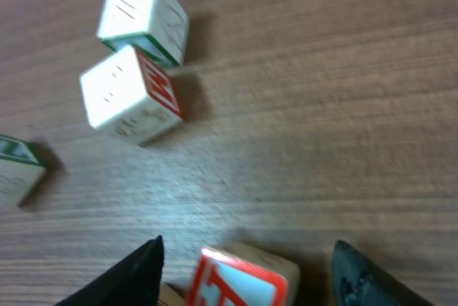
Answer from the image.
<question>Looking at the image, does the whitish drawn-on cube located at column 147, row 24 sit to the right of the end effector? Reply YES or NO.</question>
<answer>NO</answer>
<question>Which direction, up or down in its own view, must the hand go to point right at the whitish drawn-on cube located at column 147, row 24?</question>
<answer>up</answer>
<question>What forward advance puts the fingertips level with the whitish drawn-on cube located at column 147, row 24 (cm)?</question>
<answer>6.7</answer>
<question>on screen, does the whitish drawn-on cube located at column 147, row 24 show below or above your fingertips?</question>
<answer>above</answer>
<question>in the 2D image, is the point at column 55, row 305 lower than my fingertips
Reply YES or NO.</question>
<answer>YES</answer>
